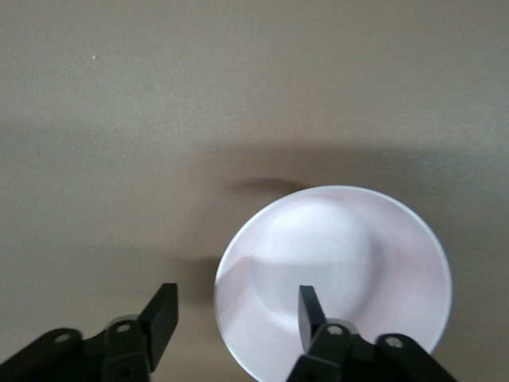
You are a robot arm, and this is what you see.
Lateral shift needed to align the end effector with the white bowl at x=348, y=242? Right: 6.9cm
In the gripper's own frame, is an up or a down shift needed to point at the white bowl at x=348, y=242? Up
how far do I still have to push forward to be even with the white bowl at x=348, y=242 Around 3.5cm
